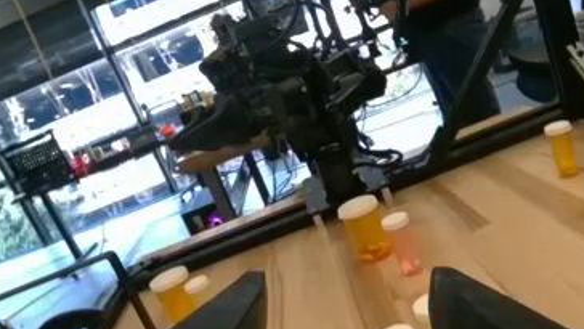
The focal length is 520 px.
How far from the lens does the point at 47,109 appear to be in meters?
3.891

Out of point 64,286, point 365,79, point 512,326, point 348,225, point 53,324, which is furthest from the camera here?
point 64,286

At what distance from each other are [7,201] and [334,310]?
4.131 meters

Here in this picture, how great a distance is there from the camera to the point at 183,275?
59.2cm

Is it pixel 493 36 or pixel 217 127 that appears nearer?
pixel 217 127

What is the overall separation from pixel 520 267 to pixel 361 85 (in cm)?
47.9

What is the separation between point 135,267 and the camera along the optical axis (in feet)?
2.730

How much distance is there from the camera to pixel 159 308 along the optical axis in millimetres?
682

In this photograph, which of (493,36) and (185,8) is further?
(185,8)

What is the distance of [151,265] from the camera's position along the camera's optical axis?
81.8cm

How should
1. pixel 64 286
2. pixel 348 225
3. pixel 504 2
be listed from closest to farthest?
pixel 348 225
pixel 504 2
pixel 64 286

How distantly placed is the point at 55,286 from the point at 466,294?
419.4 centimetres

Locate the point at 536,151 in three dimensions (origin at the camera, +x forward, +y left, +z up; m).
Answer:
(0.705, -0.334, 0.017)

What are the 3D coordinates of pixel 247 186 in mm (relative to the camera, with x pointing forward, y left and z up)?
(2883, 242, -128)

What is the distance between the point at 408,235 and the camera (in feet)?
1.666

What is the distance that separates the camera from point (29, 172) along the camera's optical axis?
3.693 metres

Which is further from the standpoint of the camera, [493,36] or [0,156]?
[0,156]

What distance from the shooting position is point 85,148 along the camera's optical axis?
373.1 cm

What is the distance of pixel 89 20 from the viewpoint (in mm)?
3818

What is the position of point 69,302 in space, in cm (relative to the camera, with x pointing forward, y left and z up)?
(345.9, 150.0, -93.4)

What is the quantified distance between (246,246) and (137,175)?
3.165m

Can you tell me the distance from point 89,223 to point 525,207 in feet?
12.183

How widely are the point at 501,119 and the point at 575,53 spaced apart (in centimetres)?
14.9
